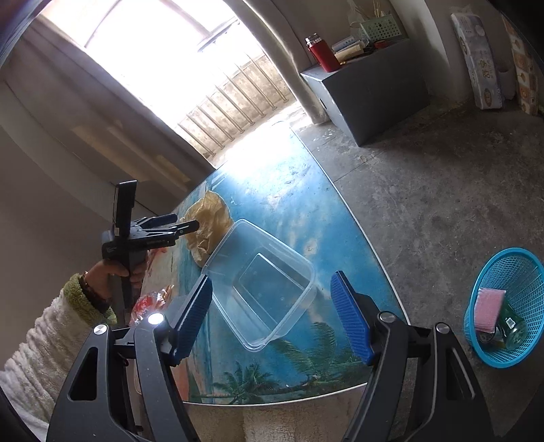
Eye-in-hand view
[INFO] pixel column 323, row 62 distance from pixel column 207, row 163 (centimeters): 78.9
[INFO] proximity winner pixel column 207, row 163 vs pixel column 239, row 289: pixel column 239, row 289
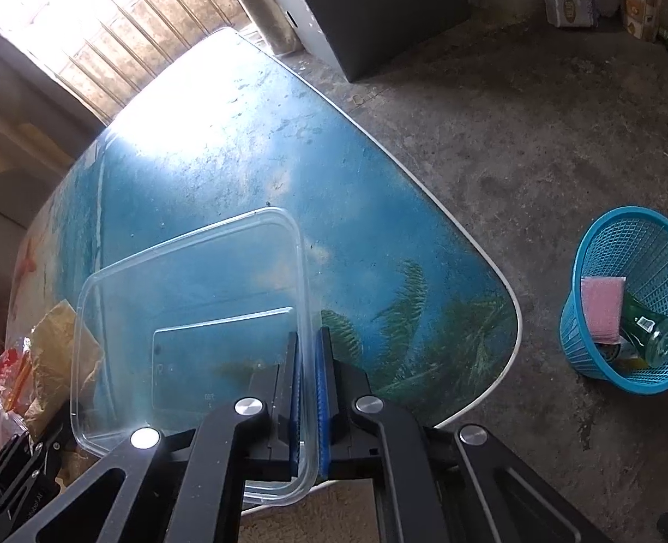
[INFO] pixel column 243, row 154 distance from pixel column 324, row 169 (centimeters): 7.8
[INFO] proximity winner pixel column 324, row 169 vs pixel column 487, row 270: pixel column 487, row 270
